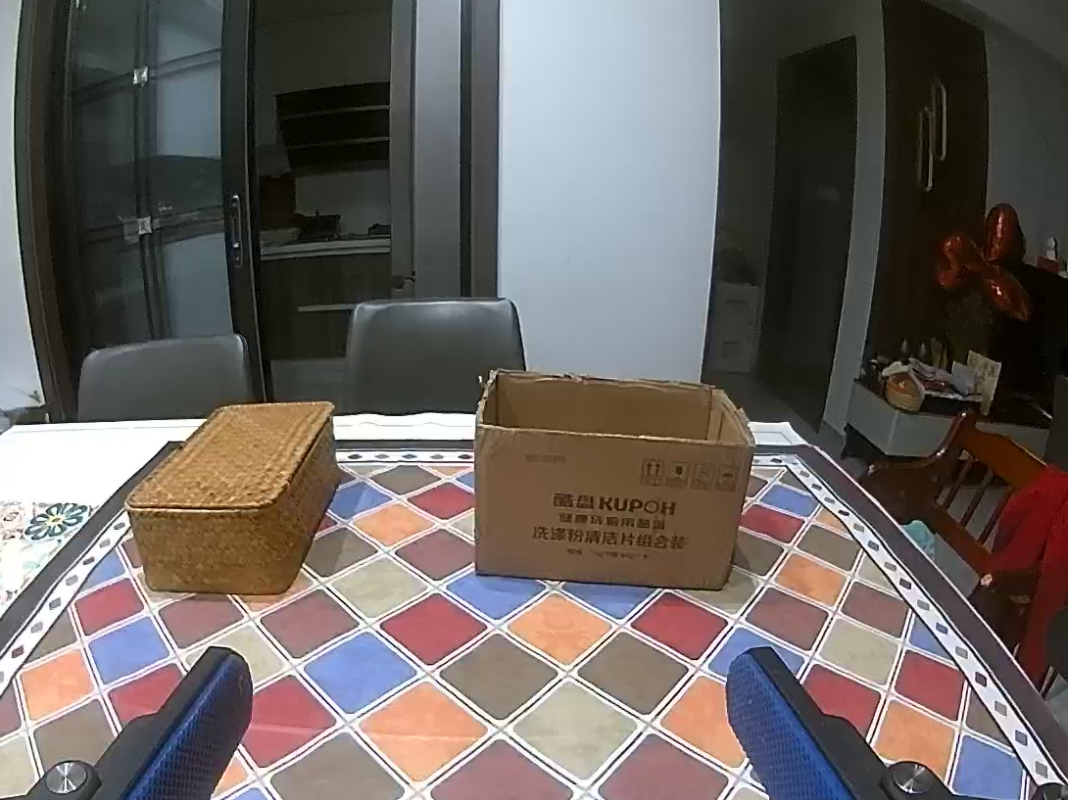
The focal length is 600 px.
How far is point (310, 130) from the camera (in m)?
3.181
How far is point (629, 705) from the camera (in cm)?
41.1
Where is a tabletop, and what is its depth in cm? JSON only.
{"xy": [497, 759], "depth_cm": 37.0}
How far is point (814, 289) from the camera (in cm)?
285.0
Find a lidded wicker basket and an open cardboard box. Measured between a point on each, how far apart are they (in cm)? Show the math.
Lidded wicker basket: pixel (237, 493), depth ≈ 50.3 cm
Open cardboard box: pixel (609, 478), depth ≈ 48.6 cm
Offset in the image plane ≈ 32.2 cm
Depth offset = 50.3 - 48.6 = 1.7 cm
Straight-line distance = √(offset in the image plane² + depth offset²) = √(32.2² + 1.7²) = 32.2 cm
